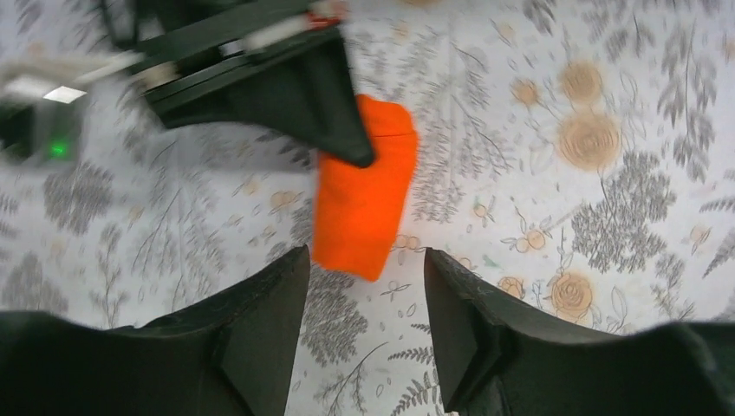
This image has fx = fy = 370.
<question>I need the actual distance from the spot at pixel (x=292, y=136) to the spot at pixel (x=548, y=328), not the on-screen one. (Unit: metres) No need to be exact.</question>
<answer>0.17 metres</answer>
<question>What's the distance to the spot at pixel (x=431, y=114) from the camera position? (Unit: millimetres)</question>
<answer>The depth is 271 millimetres.</answer>
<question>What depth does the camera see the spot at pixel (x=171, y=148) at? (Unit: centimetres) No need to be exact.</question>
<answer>That's 29 centimetres.</answer>
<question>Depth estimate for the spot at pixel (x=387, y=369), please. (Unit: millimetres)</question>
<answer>The depth is 258 millimetres.</answer>
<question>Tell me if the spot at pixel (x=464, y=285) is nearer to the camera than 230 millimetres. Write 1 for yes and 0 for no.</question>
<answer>1</answer>
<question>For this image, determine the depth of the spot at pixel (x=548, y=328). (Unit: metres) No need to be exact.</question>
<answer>I'd say 0.07 metres.</answer>
